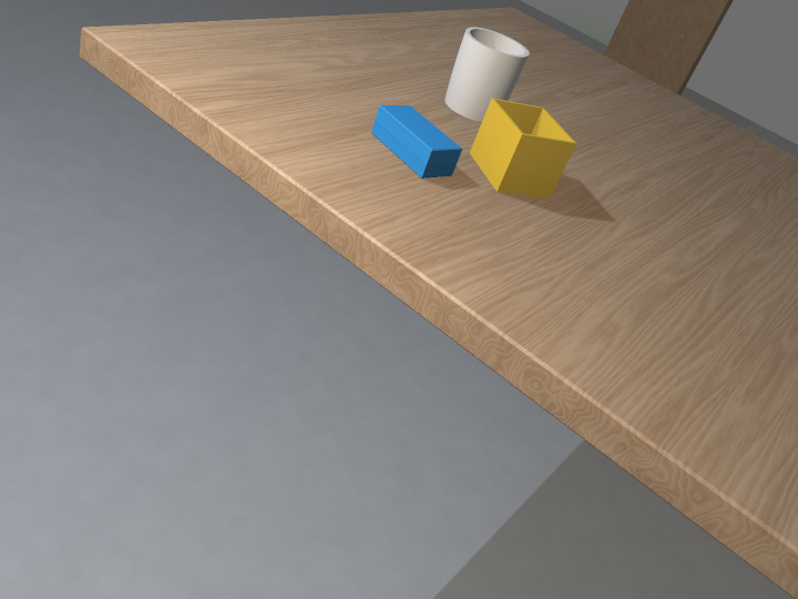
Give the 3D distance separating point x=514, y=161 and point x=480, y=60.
about 6.1 in
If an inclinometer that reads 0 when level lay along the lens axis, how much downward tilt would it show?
about 34°
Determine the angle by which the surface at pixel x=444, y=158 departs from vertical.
about 0°
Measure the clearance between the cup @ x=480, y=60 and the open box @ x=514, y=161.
about 2.8 in
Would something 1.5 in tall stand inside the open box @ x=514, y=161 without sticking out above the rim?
yes
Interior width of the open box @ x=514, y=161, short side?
about 2.0 in
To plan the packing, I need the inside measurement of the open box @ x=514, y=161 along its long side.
about 2.5 in
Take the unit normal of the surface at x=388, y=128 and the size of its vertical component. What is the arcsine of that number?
about 0°
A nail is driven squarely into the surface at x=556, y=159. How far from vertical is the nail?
about 90°
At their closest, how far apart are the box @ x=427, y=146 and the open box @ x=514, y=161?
about 1.5 in
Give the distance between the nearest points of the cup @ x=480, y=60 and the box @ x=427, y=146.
about 4.2 in
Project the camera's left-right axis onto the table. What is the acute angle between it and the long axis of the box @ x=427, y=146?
about 53°
